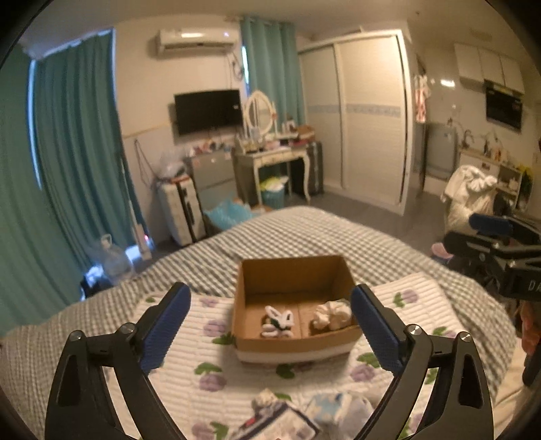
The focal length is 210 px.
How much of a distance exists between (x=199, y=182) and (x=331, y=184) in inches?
69.44

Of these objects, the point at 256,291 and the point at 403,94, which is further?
the point at 403,94

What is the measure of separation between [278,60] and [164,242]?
256.2cm

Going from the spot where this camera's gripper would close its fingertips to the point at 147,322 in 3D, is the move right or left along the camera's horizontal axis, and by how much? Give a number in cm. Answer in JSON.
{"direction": "left", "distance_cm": 5.1}

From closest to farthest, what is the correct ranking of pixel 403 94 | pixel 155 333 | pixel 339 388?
1. pixel 155 333
2. pixel 339 388
3. pixel 403 94

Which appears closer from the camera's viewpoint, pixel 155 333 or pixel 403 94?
pixel 155 333

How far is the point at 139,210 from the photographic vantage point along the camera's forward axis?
1.791m

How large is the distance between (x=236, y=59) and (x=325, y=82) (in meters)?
1.120

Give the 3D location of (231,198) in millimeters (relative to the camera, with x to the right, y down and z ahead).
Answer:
(-362, -287, 2015)

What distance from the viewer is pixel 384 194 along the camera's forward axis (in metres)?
2.107

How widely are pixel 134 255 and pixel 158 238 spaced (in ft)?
1.109

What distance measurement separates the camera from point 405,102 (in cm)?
145.1

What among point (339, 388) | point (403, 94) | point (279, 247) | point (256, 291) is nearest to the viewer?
point (339, 388)

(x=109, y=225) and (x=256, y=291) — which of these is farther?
(x=109, y=225)

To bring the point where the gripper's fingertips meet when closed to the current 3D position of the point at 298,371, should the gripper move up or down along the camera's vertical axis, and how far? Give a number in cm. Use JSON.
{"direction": "down", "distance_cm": 22.3}

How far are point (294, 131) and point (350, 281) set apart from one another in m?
2.302

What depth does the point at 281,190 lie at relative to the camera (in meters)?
2.256

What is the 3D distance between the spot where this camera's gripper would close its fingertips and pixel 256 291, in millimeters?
347

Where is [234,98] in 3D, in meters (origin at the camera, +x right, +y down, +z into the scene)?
(-0.358, -1.386, 1.923)

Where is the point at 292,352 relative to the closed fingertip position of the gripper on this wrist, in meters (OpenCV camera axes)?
(0.039, 0.161, 0.154)

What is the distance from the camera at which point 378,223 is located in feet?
6.273

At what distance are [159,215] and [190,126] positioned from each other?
955 millimetres

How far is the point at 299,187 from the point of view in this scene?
8.540ft

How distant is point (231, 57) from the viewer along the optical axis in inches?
69.10

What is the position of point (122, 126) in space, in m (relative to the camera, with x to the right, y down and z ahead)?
(-1.355, -0.938, 1.419)

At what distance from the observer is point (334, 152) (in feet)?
8.038

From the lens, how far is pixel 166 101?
5.170ft
